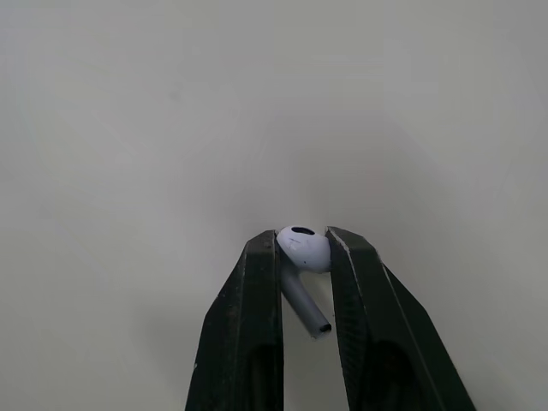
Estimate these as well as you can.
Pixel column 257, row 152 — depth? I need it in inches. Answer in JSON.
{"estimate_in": 4.2}

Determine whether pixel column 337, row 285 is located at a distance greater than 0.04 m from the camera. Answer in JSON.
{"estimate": true}

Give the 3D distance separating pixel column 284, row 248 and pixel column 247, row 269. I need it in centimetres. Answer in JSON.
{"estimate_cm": 2.0}

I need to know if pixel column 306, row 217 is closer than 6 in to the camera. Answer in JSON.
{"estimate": true}

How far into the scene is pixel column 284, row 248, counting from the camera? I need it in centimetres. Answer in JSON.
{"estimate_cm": 9.2}

